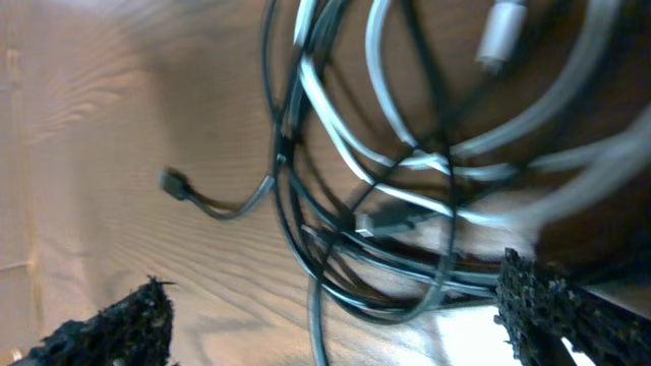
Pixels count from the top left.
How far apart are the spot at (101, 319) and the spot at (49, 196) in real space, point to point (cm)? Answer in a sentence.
The direct distance between the spot at (101, 319) and the spot at (49, 196) works out to 66.3 centimeters.

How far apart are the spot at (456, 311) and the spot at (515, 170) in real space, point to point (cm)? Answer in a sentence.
The direct distance between the spot at (456, 311) and the spot at (515, 170) works out to 5.8 centimeters.

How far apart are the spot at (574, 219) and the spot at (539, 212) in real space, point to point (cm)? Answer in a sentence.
The direct distance between the spot at (574, 219) and the spot at (539, 212) works out to 0.9 centimeters.

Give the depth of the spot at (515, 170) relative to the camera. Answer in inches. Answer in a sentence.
From the viewpoint of this photo, the spot at (515, 170) is 4.3 inches away.

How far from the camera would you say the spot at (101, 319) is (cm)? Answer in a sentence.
Looking through the camera, the spot at (101, 319) is about 7.2 centimeters away.

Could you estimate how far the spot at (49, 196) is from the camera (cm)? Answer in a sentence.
Measured from the camera, the spot at (49, 196) is 57.4 centimeters away.

